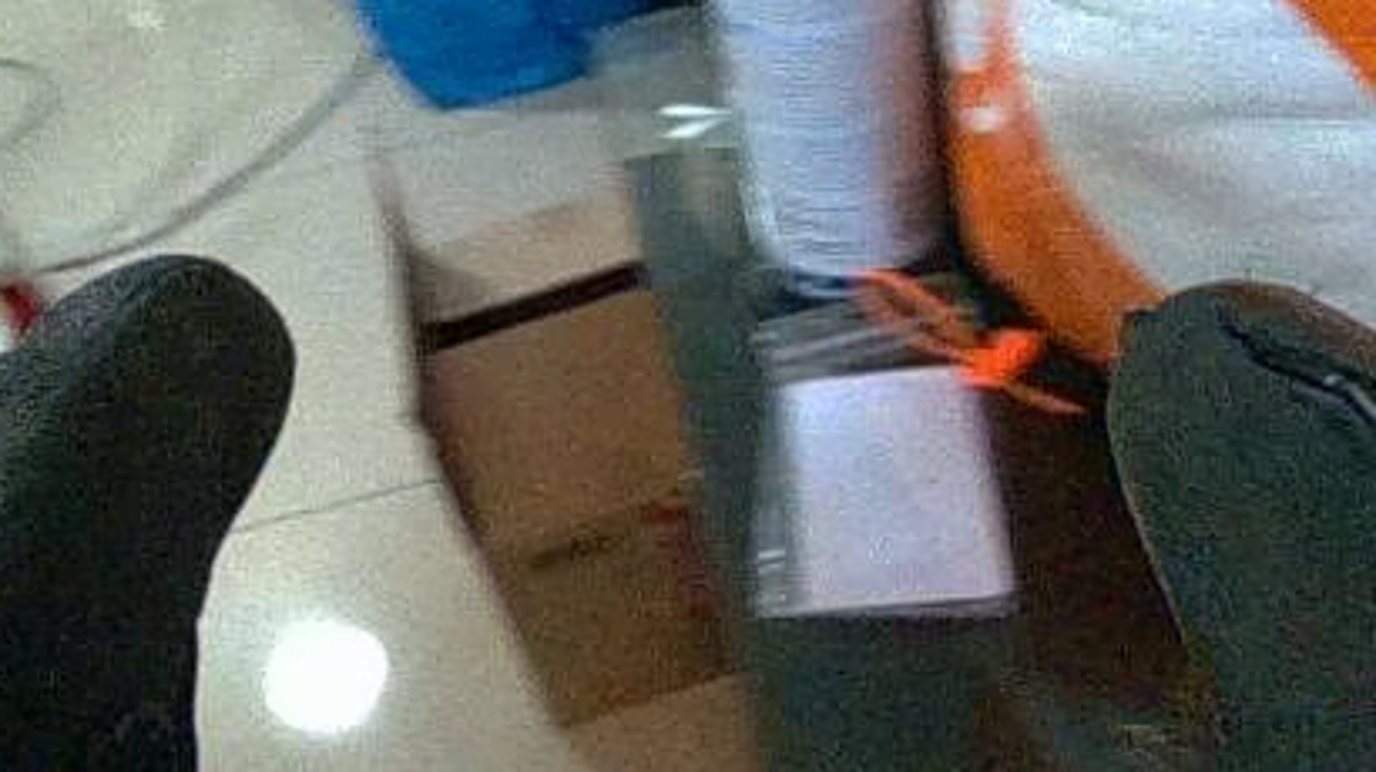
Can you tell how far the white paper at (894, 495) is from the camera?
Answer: 38.5 cm.
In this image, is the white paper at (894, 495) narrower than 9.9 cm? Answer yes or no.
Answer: Yes.
